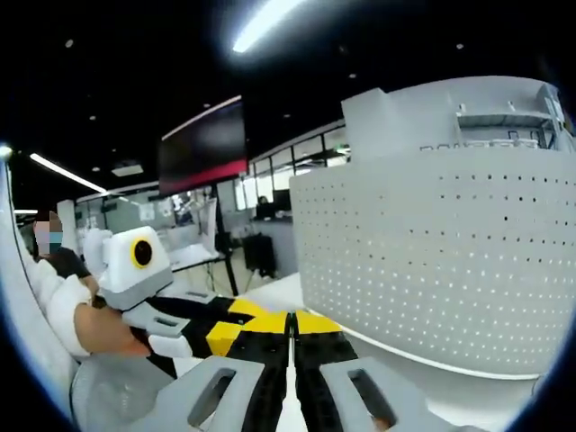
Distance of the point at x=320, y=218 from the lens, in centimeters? 40.1 cm
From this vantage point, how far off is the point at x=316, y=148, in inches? 162.1 in
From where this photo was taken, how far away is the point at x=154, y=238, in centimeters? 14.6 cm
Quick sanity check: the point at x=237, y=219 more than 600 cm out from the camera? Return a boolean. False
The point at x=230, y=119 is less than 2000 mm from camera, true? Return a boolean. True
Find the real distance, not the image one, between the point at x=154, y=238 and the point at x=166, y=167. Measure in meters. 0.889 m
